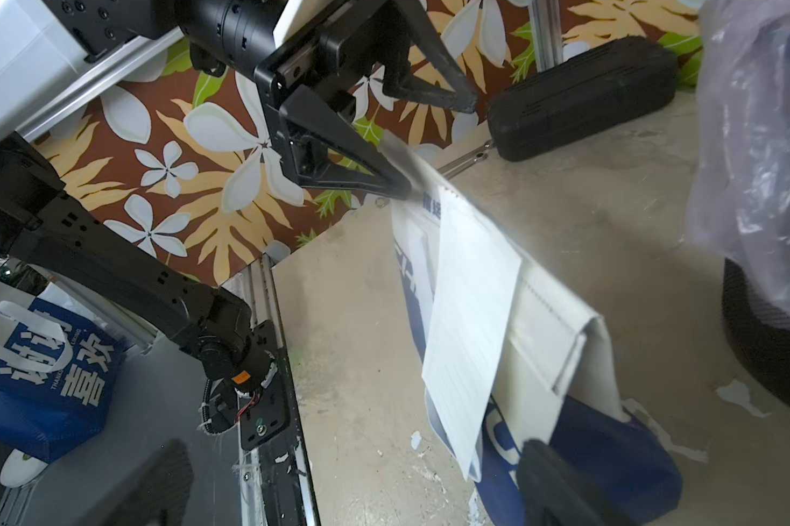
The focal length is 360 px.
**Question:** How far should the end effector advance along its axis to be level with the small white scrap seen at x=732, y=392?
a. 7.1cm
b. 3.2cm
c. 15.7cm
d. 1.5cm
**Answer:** c

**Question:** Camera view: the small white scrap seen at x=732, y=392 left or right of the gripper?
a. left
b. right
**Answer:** b

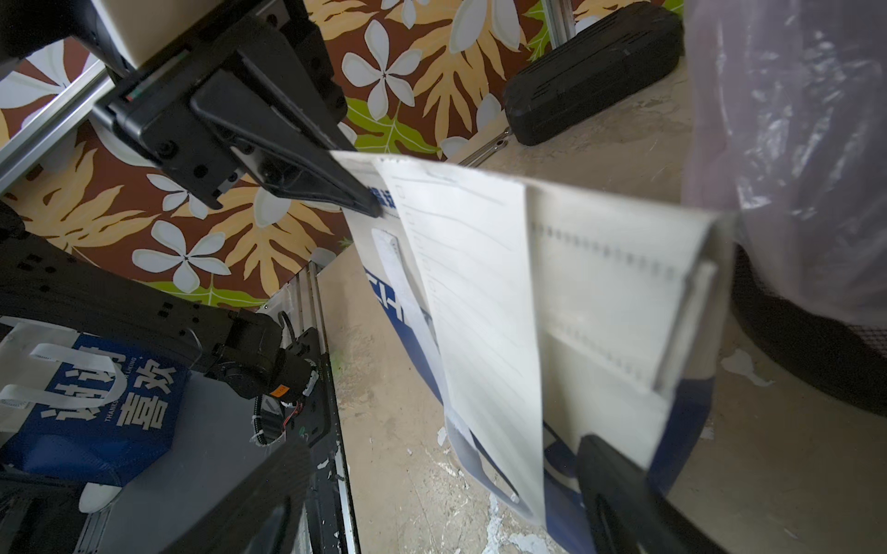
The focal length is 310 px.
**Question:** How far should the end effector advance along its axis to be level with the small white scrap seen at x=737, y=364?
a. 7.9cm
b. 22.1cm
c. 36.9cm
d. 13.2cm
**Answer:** d

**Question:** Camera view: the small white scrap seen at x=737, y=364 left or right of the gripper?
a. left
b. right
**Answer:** b

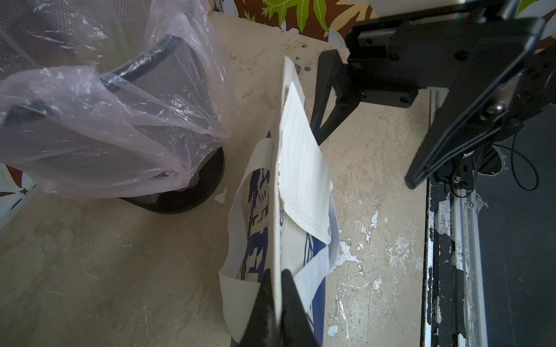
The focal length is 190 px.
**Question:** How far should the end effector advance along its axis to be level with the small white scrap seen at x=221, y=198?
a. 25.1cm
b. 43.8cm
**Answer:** a

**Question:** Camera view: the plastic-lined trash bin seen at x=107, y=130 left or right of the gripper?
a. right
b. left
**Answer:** b

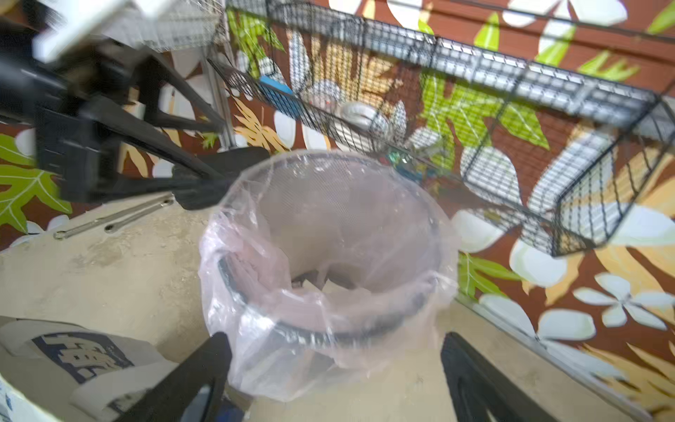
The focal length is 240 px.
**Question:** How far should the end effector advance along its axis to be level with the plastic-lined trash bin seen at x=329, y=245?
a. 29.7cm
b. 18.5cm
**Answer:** a

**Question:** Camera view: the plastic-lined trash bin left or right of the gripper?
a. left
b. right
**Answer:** a

